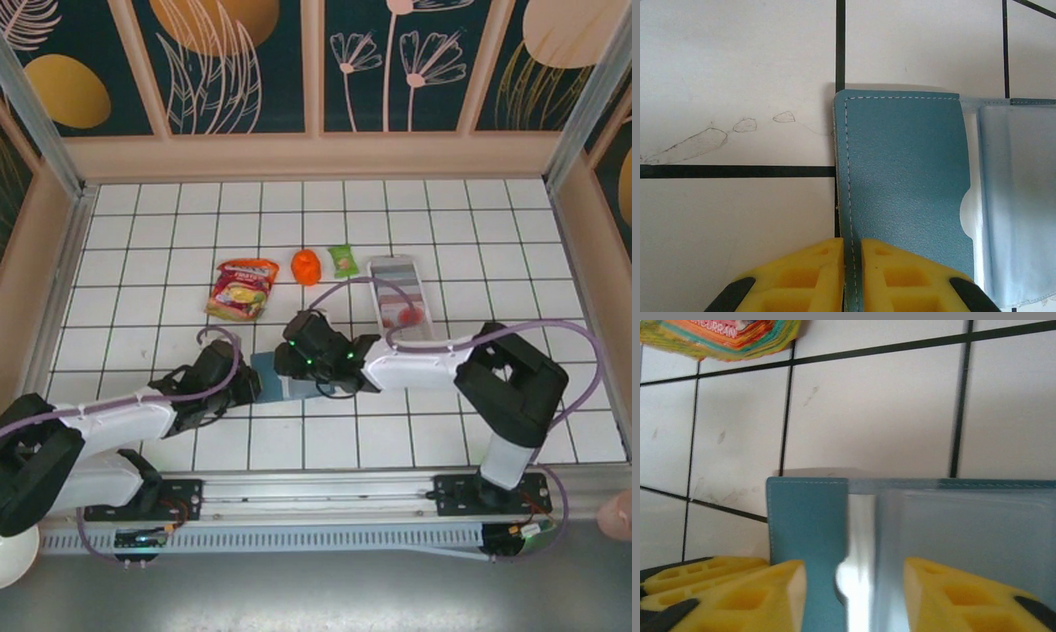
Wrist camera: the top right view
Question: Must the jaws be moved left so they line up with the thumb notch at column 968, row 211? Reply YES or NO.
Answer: NO

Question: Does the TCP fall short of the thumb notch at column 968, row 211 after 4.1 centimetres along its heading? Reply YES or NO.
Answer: NO

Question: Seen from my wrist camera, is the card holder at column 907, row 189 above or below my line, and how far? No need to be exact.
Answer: 2 centimetres up

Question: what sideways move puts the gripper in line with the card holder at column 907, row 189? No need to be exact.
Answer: 2 centimetres to the right

